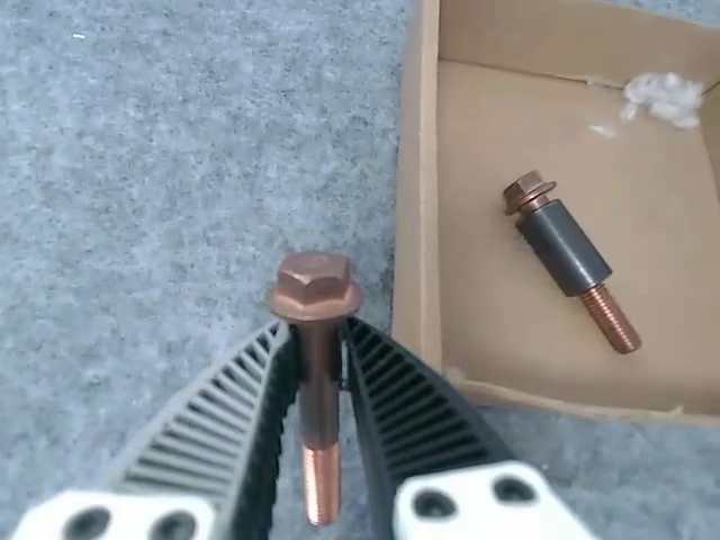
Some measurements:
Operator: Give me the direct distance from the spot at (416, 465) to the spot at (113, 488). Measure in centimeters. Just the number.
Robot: 4.6
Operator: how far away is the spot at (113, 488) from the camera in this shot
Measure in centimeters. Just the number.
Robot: 7.5
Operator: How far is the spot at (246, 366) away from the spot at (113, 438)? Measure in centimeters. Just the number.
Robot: 7.7
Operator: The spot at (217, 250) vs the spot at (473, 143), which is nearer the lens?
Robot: spot at (217, 250)
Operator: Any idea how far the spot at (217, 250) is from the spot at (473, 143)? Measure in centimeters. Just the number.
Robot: 11.4
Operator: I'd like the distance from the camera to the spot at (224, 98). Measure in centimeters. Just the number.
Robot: 19.4
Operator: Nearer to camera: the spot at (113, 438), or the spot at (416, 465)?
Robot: spot at (416, 465)
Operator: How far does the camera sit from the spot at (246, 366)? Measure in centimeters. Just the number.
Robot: 10.4
